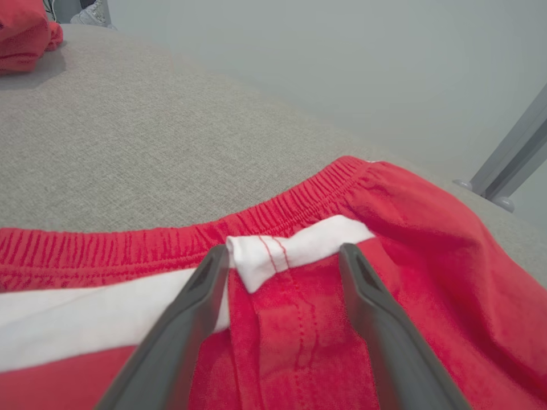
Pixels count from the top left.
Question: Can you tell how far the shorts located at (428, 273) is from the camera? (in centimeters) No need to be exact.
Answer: 13 cm

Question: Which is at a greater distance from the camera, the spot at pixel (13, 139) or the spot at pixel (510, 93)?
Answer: The spot at pixel (510, 93)

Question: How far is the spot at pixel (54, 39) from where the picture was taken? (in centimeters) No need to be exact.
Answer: 30 cm

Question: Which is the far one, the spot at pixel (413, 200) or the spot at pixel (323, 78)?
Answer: The spot at pixel (323, 78)

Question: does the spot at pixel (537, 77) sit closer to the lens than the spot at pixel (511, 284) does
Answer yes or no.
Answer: No

